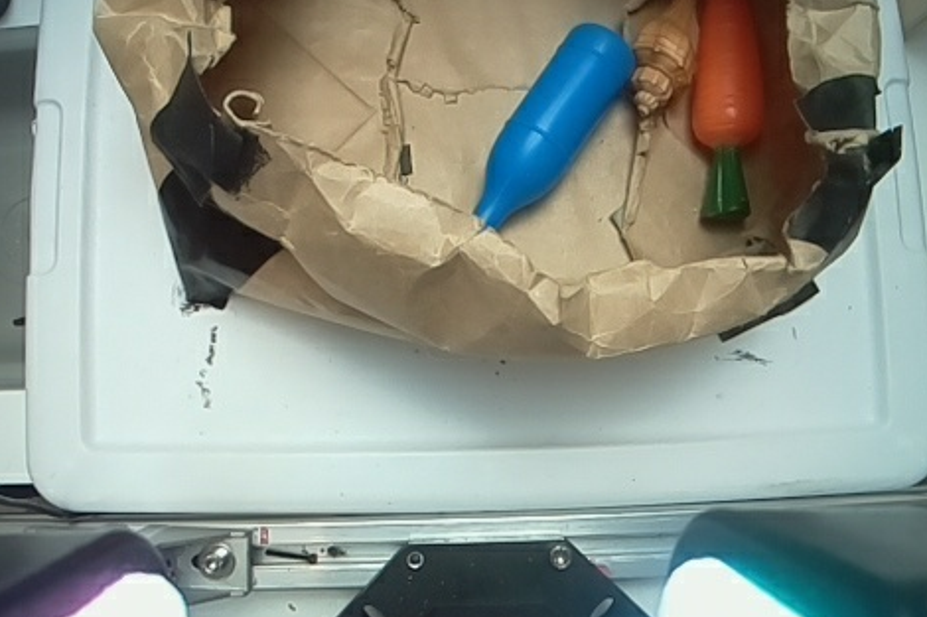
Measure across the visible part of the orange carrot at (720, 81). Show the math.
True size ≈ 2.8 cm
Endpoints: (693, 81), (762, 81)
Size in the image = 762 - 693 = 69 px
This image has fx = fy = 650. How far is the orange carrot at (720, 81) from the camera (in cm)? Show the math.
Depth = focal length × true size / size in the image = 650 × 2.8 / 69 = 26.4 cm
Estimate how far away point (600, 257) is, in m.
0.28
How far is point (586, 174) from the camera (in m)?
0.29
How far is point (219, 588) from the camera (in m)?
0.27
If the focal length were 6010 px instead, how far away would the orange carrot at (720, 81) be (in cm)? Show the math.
Depth = focal length × true size / size in the image = 6010 × 2.8 / 69 = 243.9 cm
